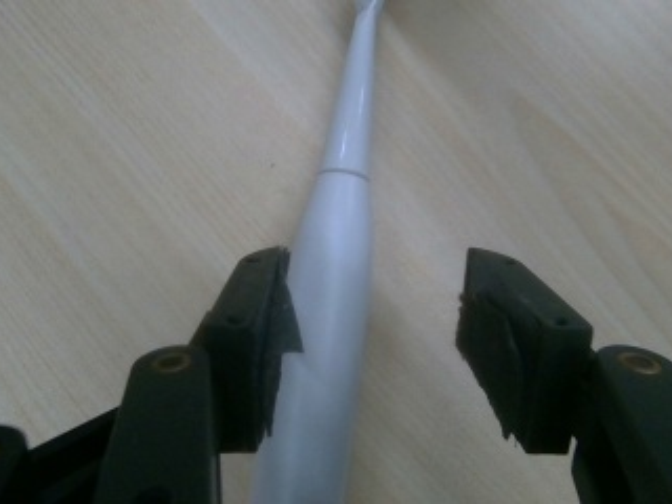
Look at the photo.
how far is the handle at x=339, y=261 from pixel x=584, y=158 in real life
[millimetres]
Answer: Around 107 mm.
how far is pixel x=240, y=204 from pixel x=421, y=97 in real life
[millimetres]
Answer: Around 72 mm.
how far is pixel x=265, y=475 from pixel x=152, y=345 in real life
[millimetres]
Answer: Around 62 mm.
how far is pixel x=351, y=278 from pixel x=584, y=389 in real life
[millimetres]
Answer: Around 55 mm.
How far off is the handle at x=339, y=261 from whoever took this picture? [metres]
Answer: Around 0.11 m.
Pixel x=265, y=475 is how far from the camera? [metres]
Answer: Around 0.10 m.
